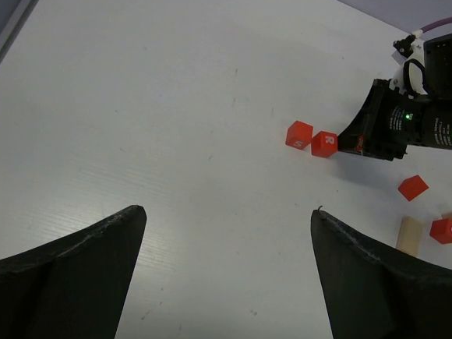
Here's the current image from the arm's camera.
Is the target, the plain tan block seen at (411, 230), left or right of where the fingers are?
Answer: right
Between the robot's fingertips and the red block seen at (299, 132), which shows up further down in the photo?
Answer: the robot's fingertips
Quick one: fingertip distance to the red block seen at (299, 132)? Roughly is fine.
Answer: approximately 33 centimeters
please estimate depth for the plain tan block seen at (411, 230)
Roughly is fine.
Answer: approximately 48 centimeters
